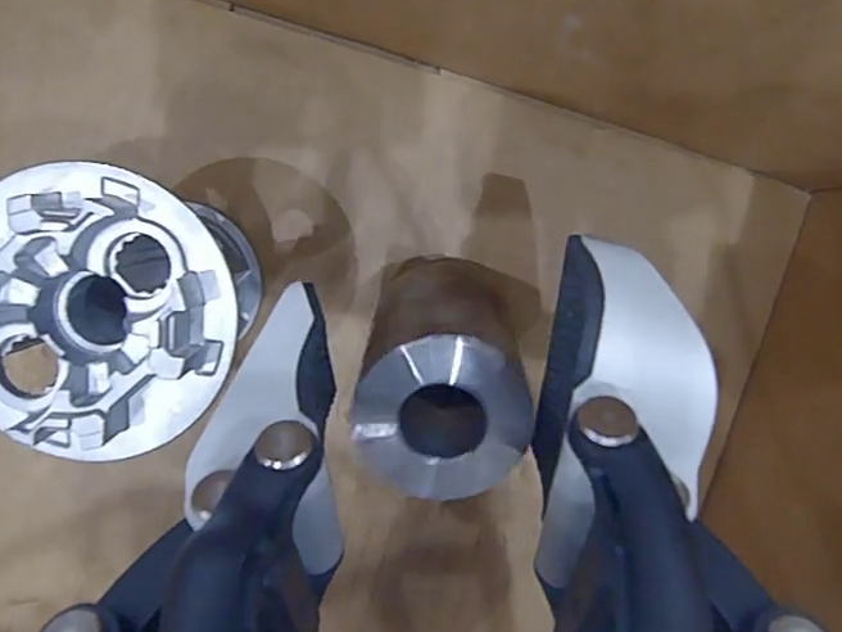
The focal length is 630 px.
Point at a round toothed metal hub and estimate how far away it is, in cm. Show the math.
Location: (86, 314)
Endpoints: (38, 448), (130, 172)
Size in pixels = sqrt((130 - 38)^2 + (448 - 172)^2) = 291 px
Actual size ≈ 5.7 cm
Distance = focal length * actual size / size in pixels = 630 * 5.7 / 291 = 12.3 cm
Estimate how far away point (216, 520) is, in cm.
7.9
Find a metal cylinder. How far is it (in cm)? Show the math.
Location: (446, 402)
Endpoints: (364, 359), (531, 401)
Size in pixels = sqrt((531 - 364)^2 + (401 - 359)^2) = 172 px
Actual size ≈ 3.1 cm
Distance = focal length * actual size / size in pixels = 630 * 3.1 / 172 = 11.4 cm
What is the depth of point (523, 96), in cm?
17.3
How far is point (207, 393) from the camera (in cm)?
12.3
